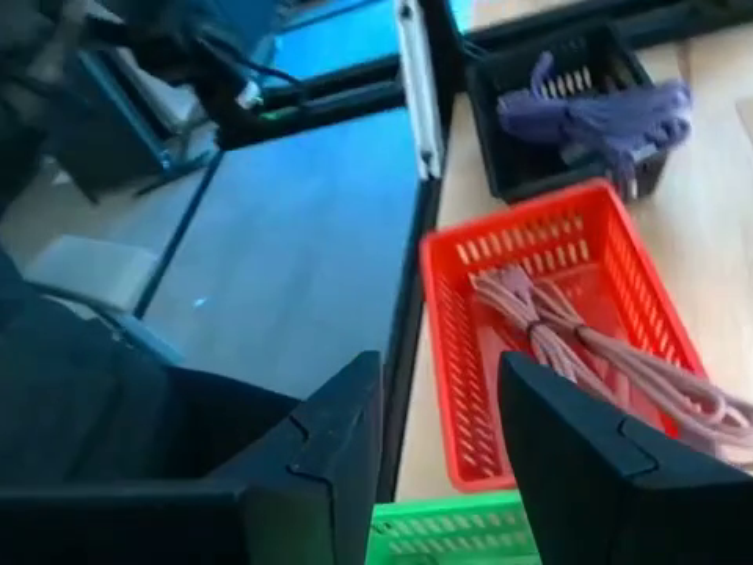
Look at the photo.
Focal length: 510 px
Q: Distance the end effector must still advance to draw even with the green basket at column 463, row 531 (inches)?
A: 3
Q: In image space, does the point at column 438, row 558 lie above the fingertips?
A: no
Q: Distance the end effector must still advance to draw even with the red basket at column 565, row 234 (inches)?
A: 8
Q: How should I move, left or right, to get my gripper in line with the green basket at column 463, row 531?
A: right
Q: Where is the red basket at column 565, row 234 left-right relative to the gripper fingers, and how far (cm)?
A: right by 9
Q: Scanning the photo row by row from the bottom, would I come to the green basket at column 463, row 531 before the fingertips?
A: yes
